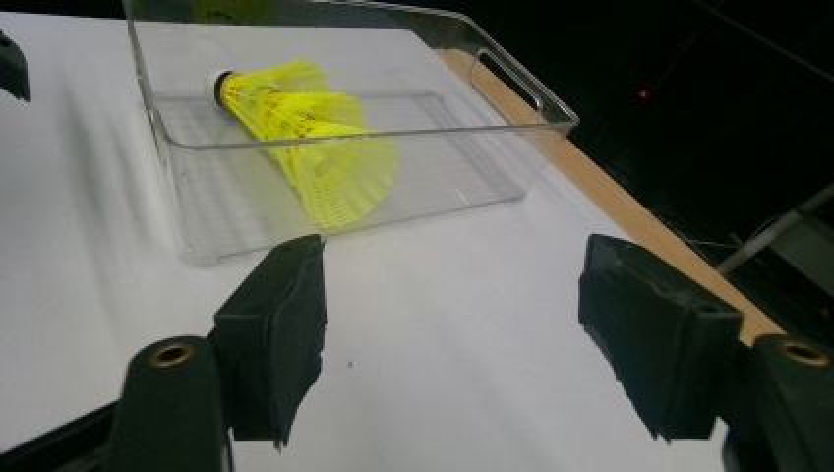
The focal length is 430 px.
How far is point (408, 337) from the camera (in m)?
0.231
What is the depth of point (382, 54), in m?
0.366
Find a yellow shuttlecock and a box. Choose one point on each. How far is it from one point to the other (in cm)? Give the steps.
Yellow shuttlecock: at (339, 170), depth ≈ 21.8 cm
Box: at (465, 113), depth ≈ 41.5 cm
Gap in the image plane ≈ 12.2 cm
Depth gap = 41.5 − 21.8 = 19.7 cm
Distance = √(gap in the image plane² + depth gap²) = √(12.2² + 19.7²) = 23.2 cm
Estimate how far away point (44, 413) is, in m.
0.161
